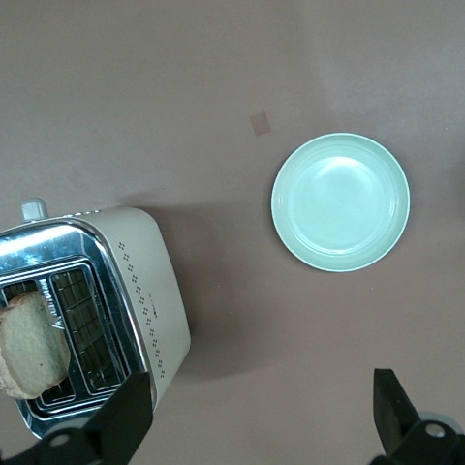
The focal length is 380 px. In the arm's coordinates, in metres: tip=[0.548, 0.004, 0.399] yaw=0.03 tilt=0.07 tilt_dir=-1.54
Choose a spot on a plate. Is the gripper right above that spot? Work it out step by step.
Plate: pixel (340, 201)
Going straight down, the gripper lands at: (281, 238)
Error right in the picture ≈ 0.087 m
Error up in the picture ≈ 0.050 m
Picture right, in the arm's axes = (cos(yaw), sin(yaw)) = (cos(0.03), sin(0.03)) = (1.000, 0.030)
Picture up, in the arm's axes = (-sin(yaw), cos(yaw)) = (-0.030, 1.000)
Move = error right * picture right + error up * picture up = 0.087 * (1.000, 0.030) + 0.050 * (-0.030, 1.000) = (0.085, 0.053) m
Target = tip + move = (0.548, 0.004) + (0.085, 0.053) = (0.633, 0.057) m
Distance to move = sqrt(0.085^2 + 0.053^2) = 0.100 m
Lined up (within 0.02 m)? 0.100 >= 0.02, so no
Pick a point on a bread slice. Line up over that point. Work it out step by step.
Bread slice: pixel (26, 353)
Going straight down, the gripper lands at: (281, 238)
Error right in the picture ≈ -0.256 m
Error up in the picture ≈ -0.082 m
Picture right, in the arm's axes = (cos(yaw), sin(yaw)) = (cos(0.03), sin(0.03)) = (1.000, 0.030)
Picture up, in the arm's axes = (-sin(yaw), cos(yaw)) = (-0.030, 1.000)
Move = error right * picture right + error up * picture up = -0.256 * (1.000, 0.030) + (-0.082) * (-0.030, 1.000) = (-0.254, -0.090) m
Target = tip + move = (0.548, 0.004) + (-0.254, -0.090) = (0.294, -0.086) m
Distance to move = sqrt((-0.254)^2 + (-0.090)^2) = 0.269 m
Lined up to begin with (within 0.02 m)? 0.269 >= 0.02, so no
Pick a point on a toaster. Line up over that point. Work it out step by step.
Toaster: pixel (99, 265)
Going straight down, the gripper lands at: (281, 238)
Error right in the picture ≈ -0.186 m
Error up in the picture ≈ 0.000 m
Picture right, in the arm's axes = (cos(yaw), sin(yaw)) = (cos(0.03), sin(0.03)) = (1.000, 0.030)
Picture up, in the arm's axes = (-sin(yaw), cos(yaw)) = (-0.030, 1.000)
Move = error right * picture right + error up * picture up = -0.186 * (1.000, 0.030) + 0.000 * (-0.030, 1.000) = (-0.186, -0.006) m
Target = tip + move = (0.548, 0.004) + (-0.186, -0.006) = (0.362, -0.002) m
Distance to move = sqrt((-0.186)^2 + (-0.006)^2) = 0.186 m
Lined up to begin with (within 0.02 m)? 0.186 >= 0.02, so no
